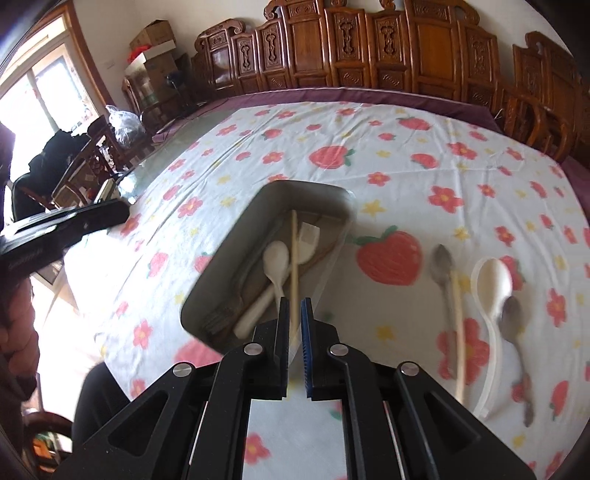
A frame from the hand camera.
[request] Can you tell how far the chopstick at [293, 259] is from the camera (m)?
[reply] 0.257
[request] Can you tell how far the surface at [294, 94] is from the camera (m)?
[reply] 1.009
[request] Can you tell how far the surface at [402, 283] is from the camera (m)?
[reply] 0.221
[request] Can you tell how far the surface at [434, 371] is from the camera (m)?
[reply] 0.160
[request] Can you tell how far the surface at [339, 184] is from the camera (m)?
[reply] 0.331
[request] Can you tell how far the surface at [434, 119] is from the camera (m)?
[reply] 0.415
